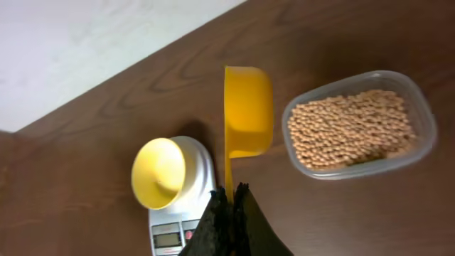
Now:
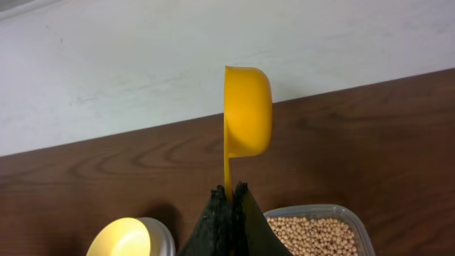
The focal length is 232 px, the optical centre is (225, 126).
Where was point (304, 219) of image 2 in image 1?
[340, 97]
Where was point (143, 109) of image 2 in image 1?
[142, 31]
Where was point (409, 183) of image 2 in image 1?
out of view
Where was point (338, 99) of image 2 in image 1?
out of view
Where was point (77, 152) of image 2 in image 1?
[99, 96]
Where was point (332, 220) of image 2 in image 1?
[374, 91]
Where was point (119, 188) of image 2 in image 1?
[146, 117]
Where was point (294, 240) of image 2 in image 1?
[330, 120]
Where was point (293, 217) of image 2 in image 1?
[326, 98]
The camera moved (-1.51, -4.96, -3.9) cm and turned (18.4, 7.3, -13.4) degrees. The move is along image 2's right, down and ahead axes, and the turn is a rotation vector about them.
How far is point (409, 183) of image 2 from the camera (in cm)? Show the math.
Same point in image 1: out of view, so can't triangulate
Depth by eye: about 40.1 cm
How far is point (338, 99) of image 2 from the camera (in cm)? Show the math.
Same point in image 1: out of view, so can't triangulate
Depth by eye: about 54.6 cm
